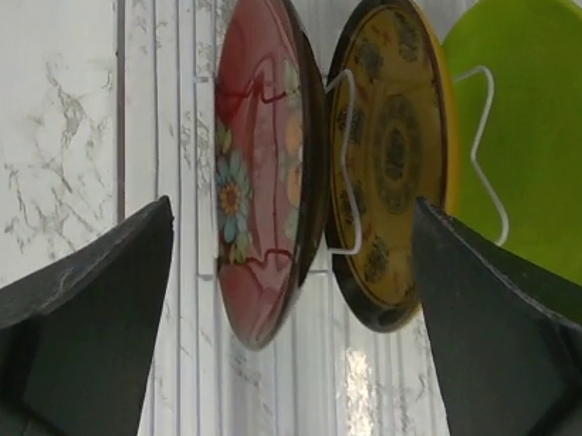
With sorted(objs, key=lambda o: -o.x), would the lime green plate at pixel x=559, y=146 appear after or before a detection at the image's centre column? before
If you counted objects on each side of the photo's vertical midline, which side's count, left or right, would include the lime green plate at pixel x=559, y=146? right
